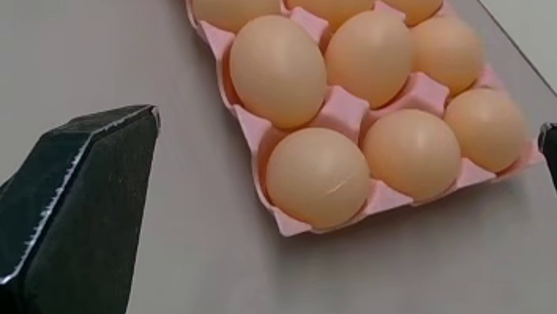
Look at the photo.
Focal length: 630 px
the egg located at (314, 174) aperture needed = 1.5in
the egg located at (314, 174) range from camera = 8.9in
